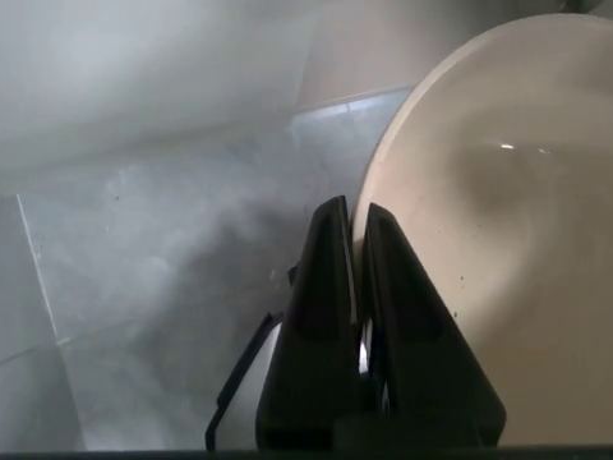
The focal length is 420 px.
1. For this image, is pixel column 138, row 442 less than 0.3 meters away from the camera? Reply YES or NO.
NO
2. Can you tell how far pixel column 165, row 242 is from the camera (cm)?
~67.2 centimeters
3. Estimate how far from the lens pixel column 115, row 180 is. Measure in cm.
~66.3 centimeters
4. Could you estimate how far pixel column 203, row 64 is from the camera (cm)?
~35.2 centimeters
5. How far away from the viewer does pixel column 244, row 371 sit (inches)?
~18.7 inches
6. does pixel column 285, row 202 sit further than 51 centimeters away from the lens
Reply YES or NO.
YES
